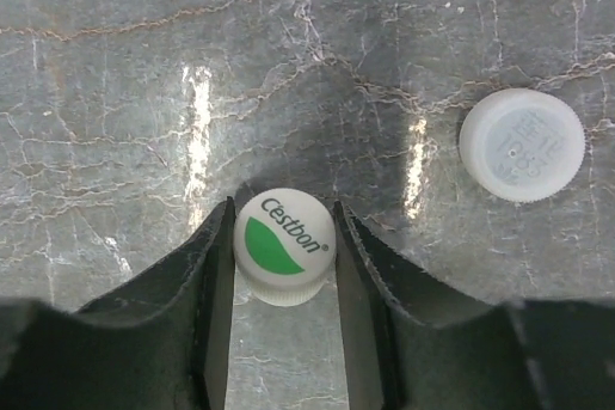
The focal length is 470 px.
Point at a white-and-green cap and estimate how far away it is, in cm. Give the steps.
Pixel: (284, 243)
Edges: (278, 188), (292, 305)
Span in pixels = sqrt((292 - 278)**2 + (305 - 188)**2) = 118 px
Real span ~ 3.4 cm
Depth = focal length * real span / span in pixels = 470 * 3.4 / 118 = 13.5 cm
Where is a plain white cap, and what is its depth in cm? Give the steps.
Pixel: (521, 145)
Edges: (477, 105), (568, 182)
Span in pixels = sqrt((568 - 477)**2 + (182 - 105)**2) = 119 px
Real span ~ 3.3 cm
Depth = focal length * real span / span in pixels = 470 * 3.3 / 119 = 13.0 cm
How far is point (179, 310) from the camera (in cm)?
7.2
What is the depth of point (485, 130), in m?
0.134
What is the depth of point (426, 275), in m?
0.090
